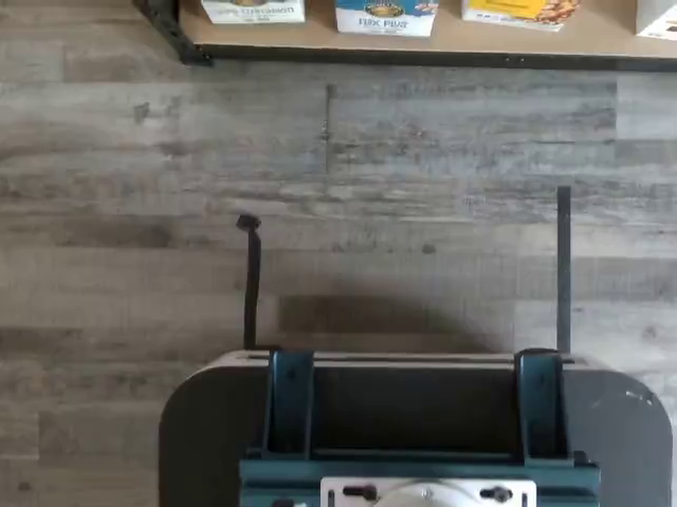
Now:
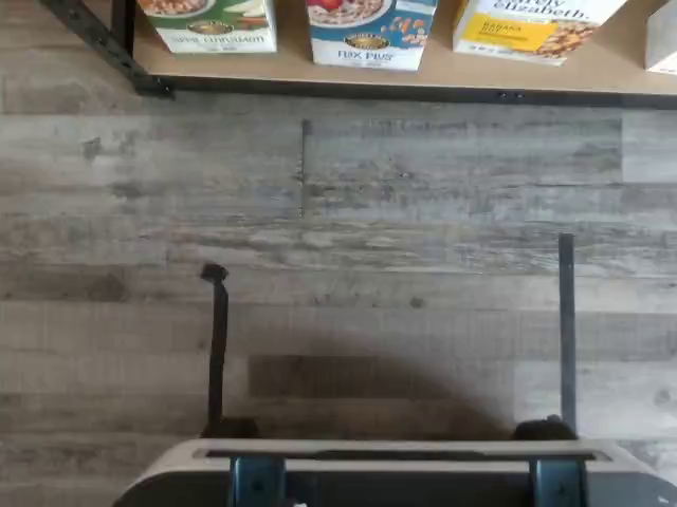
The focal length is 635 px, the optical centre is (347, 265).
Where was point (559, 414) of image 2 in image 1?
[554, 347]
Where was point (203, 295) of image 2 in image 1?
[239, 242]
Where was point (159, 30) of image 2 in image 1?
[203, 2]
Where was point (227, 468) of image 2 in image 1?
[266, 363]
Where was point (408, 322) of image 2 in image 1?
[421, 266]
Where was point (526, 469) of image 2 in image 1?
[511, 366]
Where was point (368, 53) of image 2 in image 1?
[386, 21]
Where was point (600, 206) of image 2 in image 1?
[595, 161]
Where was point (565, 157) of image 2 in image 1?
[564, 117]
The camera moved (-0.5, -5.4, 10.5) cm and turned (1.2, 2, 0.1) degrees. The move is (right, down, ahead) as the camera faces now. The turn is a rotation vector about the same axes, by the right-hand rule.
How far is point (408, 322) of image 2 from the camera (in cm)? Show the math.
Same point in image 1: (421, 266)
Lens distortion: small
With the camera's turn undone = (421, 266) rotated by (-1.2, -2, -0.1) degrees = (399, 279)
Shift in y = 279 - 322 = -43 px
Pixels from centre = 279 - 265 = 14 px
Depth = (focal length * move down - pixels from centre * move ahead) / shift = (635 * (-5.4) - 14 * 10.5) / (-43) = (-3429 - 147) / (-43) = -3576 / (-43) = 83.2 cm
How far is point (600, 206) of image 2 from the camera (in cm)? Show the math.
Same point in image 1: (595, 161)
Lens distortion: small
With the camera's turn undone = (595, 161) rotated by (-1.2, -2, -0.1) degrees = (569, 175)
Shift in x = 569 - 600 = -31 px
Pixels from centre = 569 - 347 = 222 px
Depth = (focal length * move right - pixels from centre * move ahead) / shift = (635 * (-0.5) - 222 * 10.5) / (-31) = (-317.5 - 2331) / (-31) = -2648.5 / (-31) = 85.4 cm
